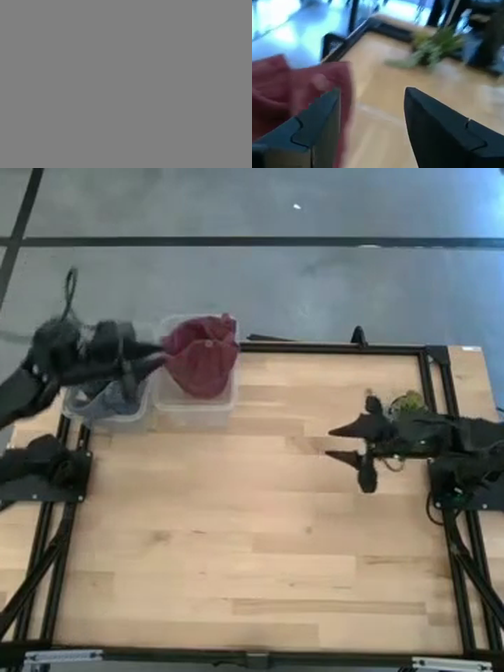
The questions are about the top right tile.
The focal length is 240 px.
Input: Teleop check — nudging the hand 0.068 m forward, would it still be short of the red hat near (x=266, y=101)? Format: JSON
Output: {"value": true}
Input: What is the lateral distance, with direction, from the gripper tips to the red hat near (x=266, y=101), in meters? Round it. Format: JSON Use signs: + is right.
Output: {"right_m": -0.10}
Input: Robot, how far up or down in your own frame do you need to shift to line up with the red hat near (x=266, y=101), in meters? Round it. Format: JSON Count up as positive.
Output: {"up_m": -0.08}
